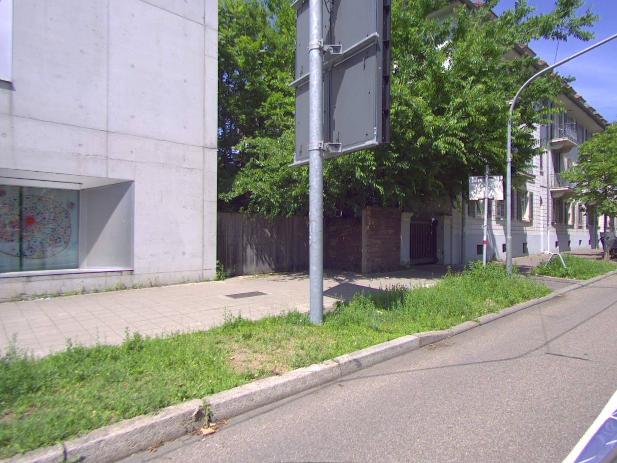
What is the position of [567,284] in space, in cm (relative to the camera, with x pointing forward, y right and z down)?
(1135, 776, 151)

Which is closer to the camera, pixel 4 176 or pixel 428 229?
pixel 4 176

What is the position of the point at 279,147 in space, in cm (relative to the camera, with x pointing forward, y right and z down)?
(1074, -80, -227)

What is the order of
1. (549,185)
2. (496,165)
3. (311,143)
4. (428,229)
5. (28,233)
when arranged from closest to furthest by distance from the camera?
(311,143) → (28,233) → (496,165) → (428,229) → (549,185)

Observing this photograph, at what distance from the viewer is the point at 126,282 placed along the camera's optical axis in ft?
30.3

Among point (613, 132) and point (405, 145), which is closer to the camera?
point (405, 145)

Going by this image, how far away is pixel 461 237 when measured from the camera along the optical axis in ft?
55.2

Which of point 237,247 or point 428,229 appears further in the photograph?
point 428,229

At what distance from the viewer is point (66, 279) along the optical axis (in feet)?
27.7

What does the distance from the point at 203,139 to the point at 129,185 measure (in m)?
2.34

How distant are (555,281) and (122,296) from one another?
12.2 meters

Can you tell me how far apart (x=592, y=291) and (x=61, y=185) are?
13539 millimetres

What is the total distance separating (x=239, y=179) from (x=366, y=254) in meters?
4.89

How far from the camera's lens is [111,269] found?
9.11 meters

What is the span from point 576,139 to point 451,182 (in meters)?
20.1

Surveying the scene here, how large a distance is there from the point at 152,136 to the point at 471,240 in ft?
46.2

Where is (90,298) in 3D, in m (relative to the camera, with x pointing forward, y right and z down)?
(7.97, -4.49, 1.33)

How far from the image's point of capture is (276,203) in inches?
452

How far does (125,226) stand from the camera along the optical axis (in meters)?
9.37

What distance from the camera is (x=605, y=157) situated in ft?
72.1

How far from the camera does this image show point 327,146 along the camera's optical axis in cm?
613

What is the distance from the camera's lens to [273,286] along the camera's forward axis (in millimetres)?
9651

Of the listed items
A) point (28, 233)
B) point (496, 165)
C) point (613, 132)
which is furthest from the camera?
point (613, 132)
